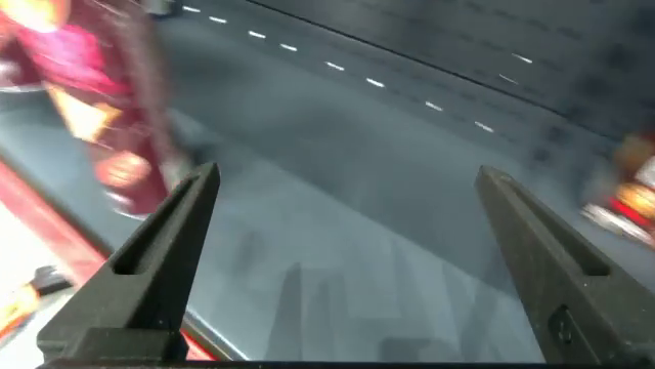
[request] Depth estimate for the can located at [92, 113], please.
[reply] Approximately 19 cm.
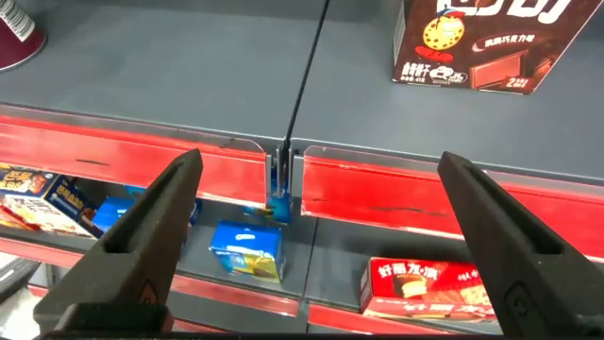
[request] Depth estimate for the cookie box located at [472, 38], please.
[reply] Approximately 17 cm.
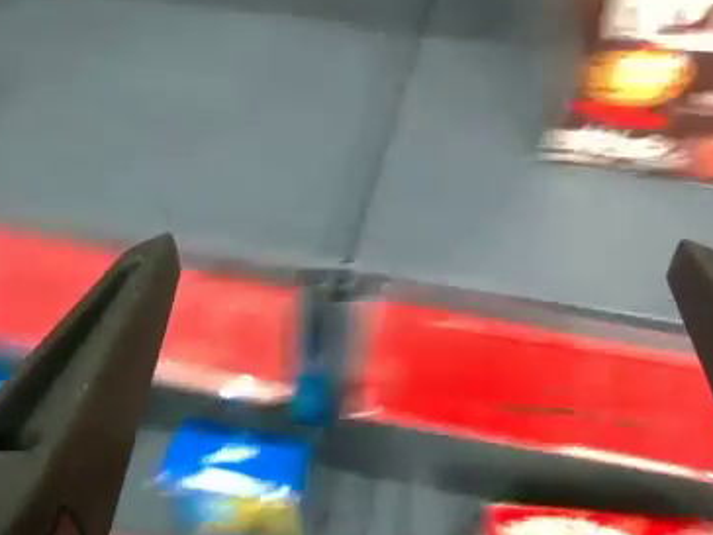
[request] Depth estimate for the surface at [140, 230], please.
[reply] Approximately 21 cm.
